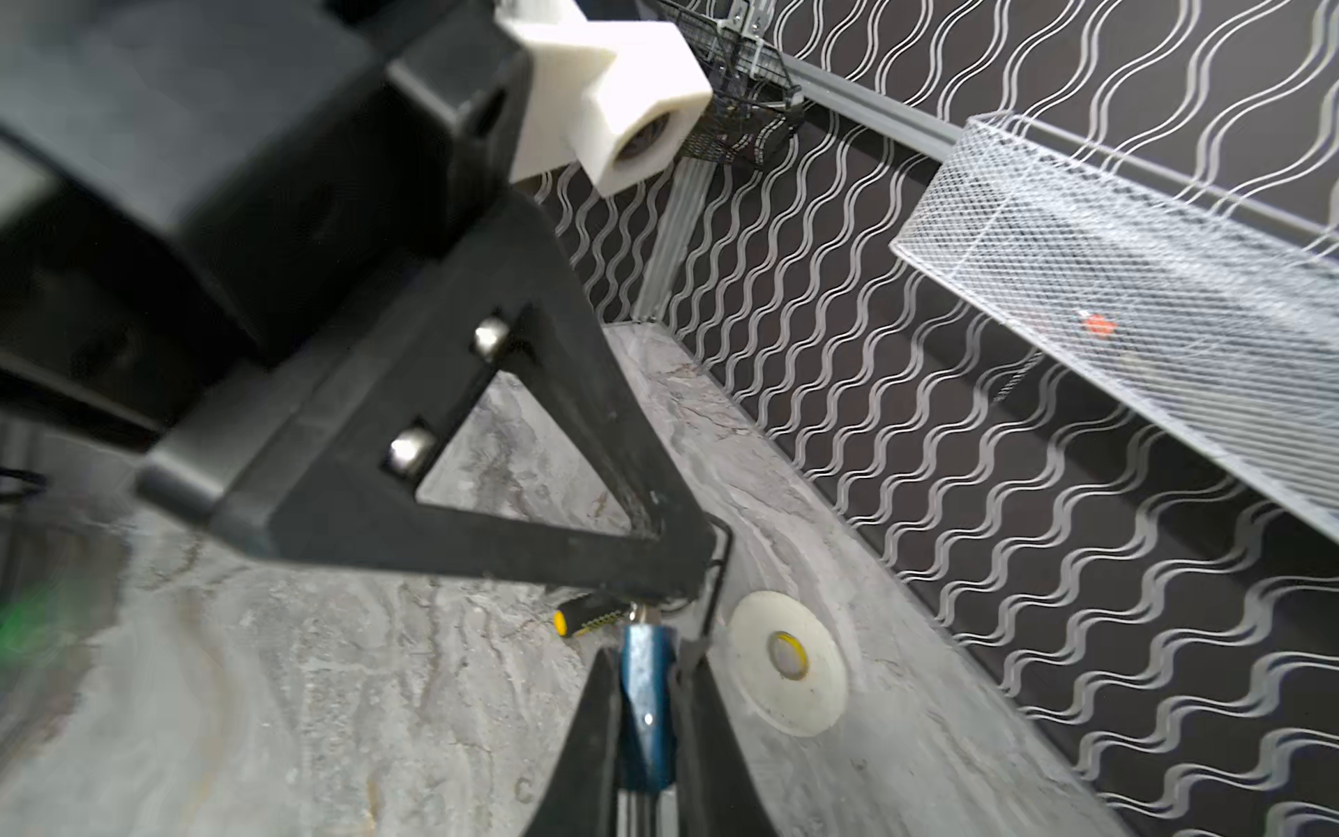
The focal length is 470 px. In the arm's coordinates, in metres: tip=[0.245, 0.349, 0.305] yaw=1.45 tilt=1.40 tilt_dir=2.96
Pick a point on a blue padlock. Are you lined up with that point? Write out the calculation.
Blue padlock: at (647, 695)
Going straight down, the gripper lands at: (640, 674)
Error right in the picture ≈ -0.002 m
Error up in the picture ≈ -0.008 m
Picture right, in the arm's axes = (cos(yaw), sin(yaw)) = (cos(1.45), sin(1.45)) = (0.121, 0.993)
Picture up, in the arm's axes = (-sin(yaw), cos(yaw)) = (-0.993, 0.121)
Move = error right × picture right + error up × picture up = -0.002 × (0.121, 0.993) + (-0.008) × (-0.993, 0.121) = (0.008, -0.003) m
Goal = tip + move = (0.245, 0.349) + (0.008, -0.003) = (0.253, 0.346) m
Distance to move = √(0.008² + (-0.003)²) = 0.009 m
Lined up (within 0.02 m)? 0.009 < 0.02, so yes
